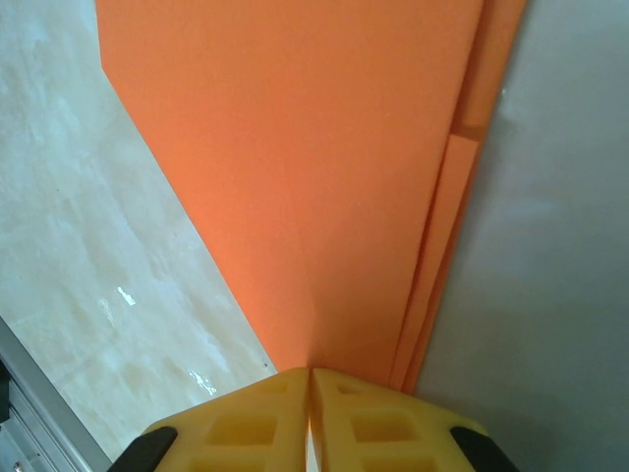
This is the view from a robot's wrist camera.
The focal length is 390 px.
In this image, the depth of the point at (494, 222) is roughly 6 centimeters.
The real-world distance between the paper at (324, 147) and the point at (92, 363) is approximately 14 centimeters.
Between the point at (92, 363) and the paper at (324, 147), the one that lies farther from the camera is the point at (92, 363).
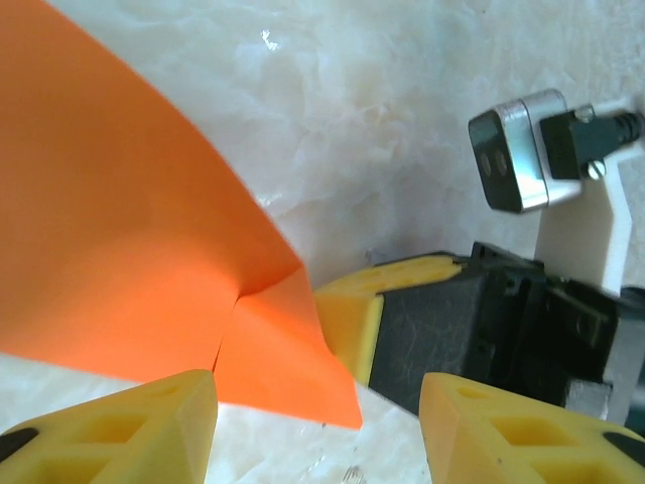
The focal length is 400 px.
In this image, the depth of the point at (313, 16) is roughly 17 centimeters.
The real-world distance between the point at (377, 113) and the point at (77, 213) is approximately 14 centimeters.
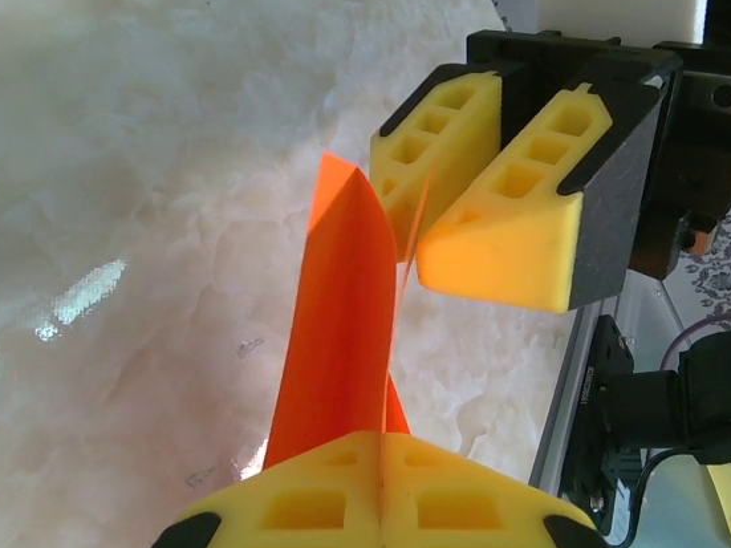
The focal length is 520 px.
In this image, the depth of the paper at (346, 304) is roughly 12 centimeters.
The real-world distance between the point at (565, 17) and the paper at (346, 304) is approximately 11 centimeters.
